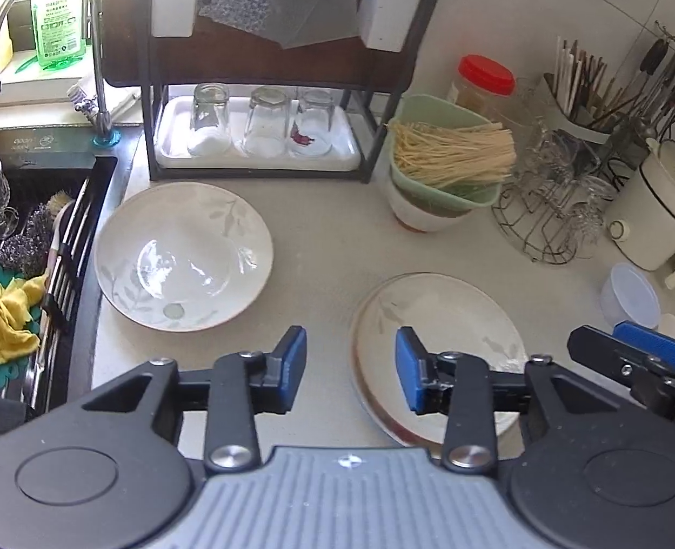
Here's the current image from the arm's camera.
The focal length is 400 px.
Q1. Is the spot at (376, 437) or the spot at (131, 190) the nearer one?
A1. the spot at (376, 437)

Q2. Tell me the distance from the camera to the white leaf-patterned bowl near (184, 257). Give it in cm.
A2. 41.7 centimeters

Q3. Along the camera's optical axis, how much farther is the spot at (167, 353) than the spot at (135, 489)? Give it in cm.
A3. 30.6 centimeters

